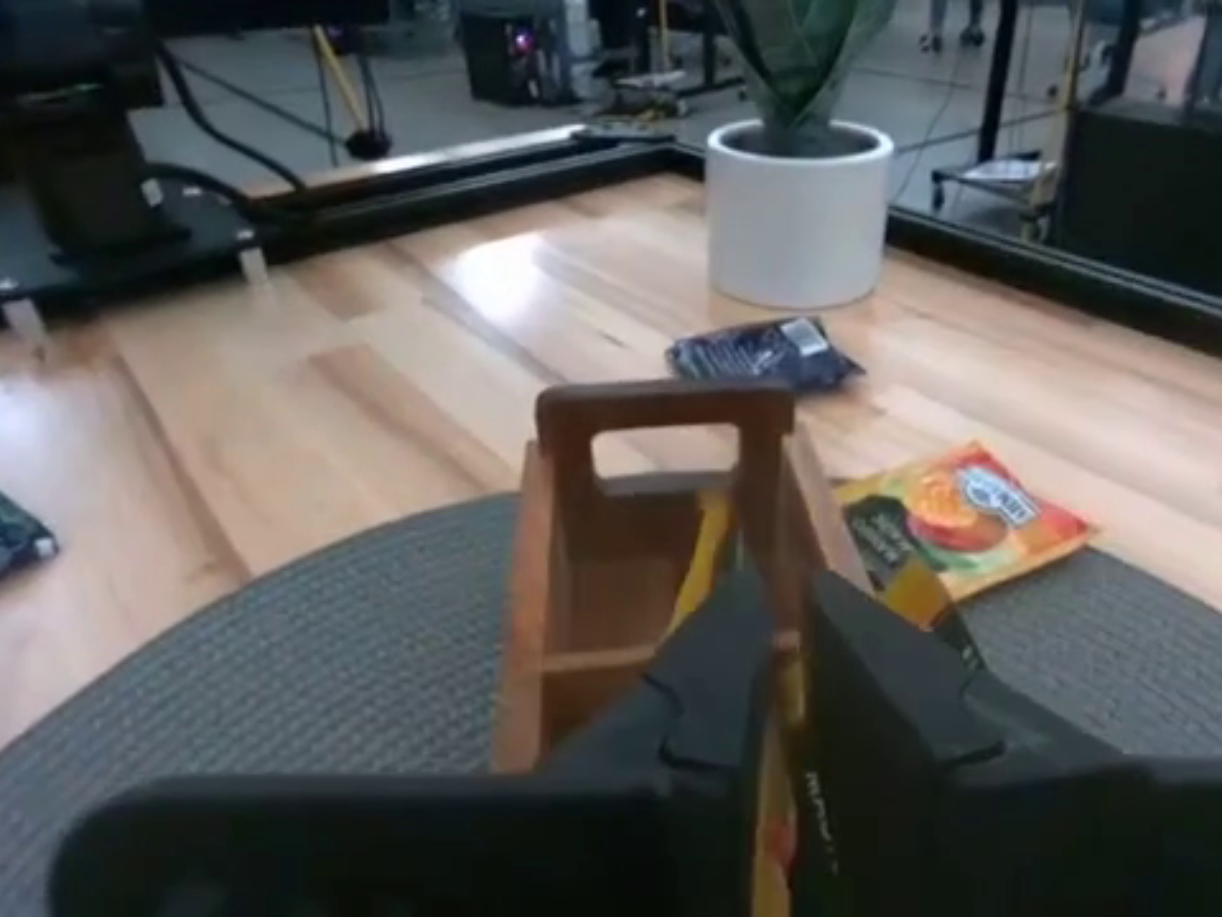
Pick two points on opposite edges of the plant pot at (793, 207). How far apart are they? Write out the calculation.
Physical size ~ 9.1 cm
Edge pixels: (707, 213), (885, 218)
Apparent size = sqrt((885 - 707)**2 + (218 - 213)**2) = 178 px
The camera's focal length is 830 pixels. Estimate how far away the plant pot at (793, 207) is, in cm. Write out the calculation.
Distance from the camera = focal length * physical size / apparent size = 830 * 9.1 / 178 = 42.4 cm
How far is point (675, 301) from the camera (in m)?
0.432
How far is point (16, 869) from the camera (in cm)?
17.7
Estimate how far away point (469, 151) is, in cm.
65.2
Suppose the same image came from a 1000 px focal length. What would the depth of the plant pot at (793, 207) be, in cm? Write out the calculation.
Distance from the camera = focal length * physical size / apparent size = 1000 * 9.1 / 178 = 51.1 cm
